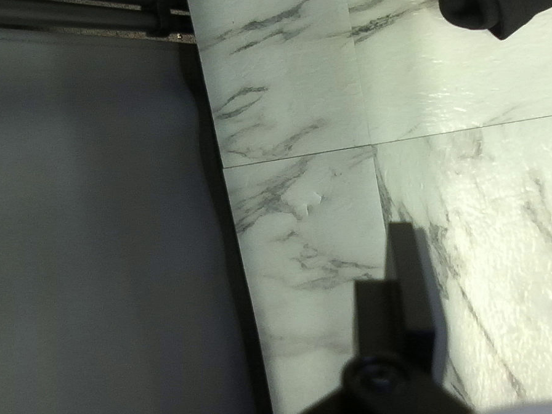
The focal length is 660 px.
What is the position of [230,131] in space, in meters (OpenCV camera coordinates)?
(-0.043, -0.073, 0.661)

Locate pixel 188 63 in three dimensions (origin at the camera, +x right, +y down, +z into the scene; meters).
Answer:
(-0.084, -0.139, 0.673)

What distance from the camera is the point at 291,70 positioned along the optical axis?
2.046 ft

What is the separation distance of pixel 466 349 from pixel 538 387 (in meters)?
0.073

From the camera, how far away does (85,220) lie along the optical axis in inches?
21.16

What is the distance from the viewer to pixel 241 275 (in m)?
0.688

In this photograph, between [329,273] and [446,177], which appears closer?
[446,177]

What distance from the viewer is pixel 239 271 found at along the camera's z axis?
68.8cm

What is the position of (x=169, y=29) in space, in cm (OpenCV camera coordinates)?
(-10.0, -16.9, 66.1)

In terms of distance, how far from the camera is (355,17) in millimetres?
590

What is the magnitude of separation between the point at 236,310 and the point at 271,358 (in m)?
0.063

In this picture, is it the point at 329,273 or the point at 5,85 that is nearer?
the point at 5,85

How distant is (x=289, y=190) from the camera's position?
0.647 metres

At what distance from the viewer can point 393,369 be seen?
0.100 meters

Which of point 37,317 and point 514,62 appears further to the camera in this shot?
point 514,62

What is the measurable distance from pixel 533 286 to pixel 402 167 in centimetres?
15.6

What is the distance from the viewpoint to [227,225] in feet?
2.240

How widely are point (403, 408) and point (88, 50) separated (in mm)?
528

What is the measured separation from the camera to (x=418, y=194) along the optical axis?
0.594 m

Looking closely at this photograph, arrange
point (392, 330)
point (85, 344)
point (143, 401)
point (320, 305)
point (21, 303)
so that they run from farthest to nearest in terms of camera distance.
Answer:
1. point (320, 305)
2. point (143, 401)
3. point (85, 344)
4. point (21, 303)
5. point (392, 330)

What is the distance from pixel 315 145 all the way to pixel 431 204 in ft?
0.400

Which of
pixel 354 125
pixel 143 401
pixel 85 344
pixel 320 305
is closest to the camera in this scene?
pixel 85 344

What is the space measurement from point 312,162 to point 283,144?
0.033 meters
